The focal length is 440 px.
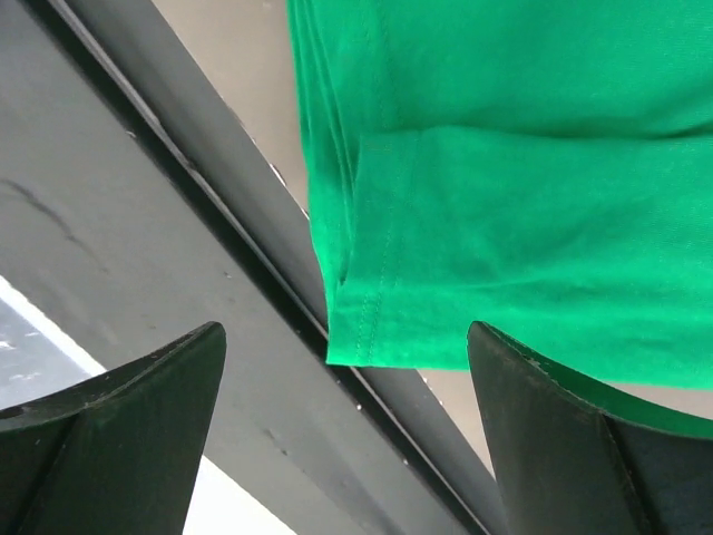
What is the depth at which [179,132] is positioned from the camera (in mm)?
175

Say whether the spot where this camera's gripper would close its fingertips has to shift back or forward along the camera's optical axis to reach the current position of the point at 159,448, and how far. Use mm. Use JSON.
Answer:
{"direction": "back", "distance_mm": 52}

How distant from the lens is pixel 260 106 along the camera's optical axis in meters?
0.157

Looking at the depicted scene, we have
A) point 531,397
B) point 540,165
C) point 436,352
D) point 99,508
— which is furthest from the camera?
point 436,352

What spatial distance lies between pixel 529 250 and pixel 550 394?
0.081 m

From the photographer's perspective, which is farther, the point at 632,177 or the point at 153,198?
the point at 153,198

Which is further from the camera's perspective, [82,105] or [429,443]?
[429,443]

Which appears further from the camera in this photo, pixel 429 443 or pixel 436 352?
pixel 429 443

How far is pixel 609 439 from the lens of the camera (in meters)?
0.068

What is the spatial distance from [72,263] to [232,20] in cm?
13.7

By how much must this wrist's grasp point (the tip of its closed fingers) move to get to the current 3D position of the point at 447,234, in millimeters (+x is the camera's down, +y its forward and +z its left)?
(-33, 9, -36)

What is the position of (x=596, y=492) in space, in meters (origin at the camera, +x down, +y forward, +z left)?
(0.037, 0.072, -0.040)

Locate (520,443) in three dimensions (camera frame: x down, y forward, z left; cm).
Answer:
(4.1, 10.3, -3.9)

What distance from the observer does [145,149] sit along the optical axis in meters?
0.173

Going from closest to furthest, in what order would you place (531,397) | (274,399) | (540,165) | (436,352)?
1. (531,397)
2. (540,165)
3. (436,352)
4. (274,399)

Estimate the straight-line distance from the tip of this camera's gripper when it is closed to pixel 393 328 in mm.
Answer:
51

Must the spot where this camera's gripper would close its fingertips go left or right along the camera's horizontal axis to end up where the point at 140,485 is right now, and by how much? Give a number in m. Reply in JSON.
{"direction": "left", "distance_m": 0.041}

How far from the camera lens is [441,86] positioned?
13.9 cm

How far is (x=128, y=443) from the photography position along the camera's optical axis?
3.31 inches

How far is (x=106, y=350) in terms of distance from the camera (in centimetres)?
23.5

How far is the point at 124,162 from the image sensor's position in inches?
6.92

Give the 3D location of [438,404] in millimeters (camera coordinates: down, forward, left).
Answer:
(71, 232, -44)

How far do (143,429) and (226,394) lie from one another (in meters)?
0.159

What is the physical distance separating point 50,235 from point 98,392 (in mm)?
150

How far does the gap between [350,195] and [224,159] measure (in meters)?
0.057

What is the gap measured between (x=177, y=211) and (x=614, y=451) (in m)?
0.175

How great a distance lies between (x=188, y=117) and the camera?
0.556ft
